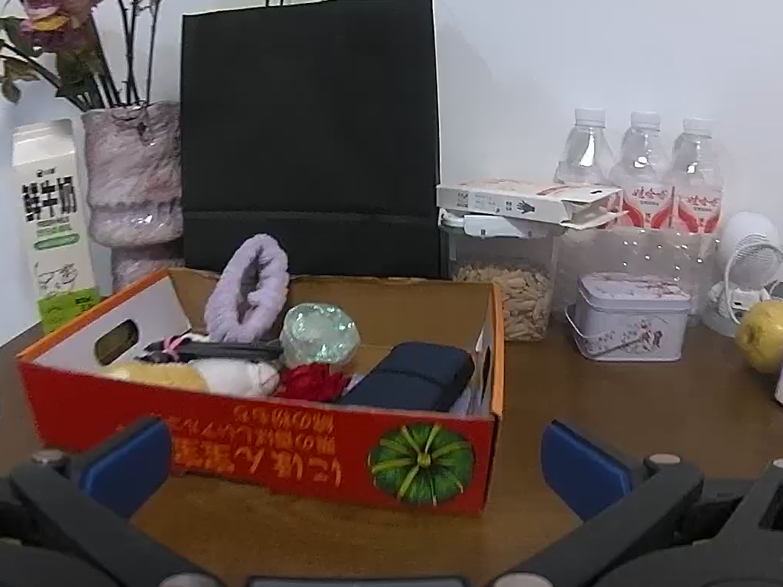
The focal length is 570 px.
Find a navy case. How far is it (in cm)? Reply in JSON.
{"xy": [410, 387], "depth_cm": 39.1}
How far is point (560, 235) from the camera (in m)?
0.49
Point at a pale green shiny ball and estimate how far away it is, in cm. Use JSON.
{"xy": [320, 334], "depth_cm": 44.5}
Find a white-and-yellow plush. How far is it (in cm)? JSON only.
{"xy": [220, 375], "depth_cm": 38.0}
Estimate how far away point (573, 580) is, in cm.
5.7
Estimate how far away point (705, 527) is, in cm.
7.4
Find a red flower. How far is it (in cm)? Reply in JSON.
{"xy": [311, 384], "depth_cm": 39.3}
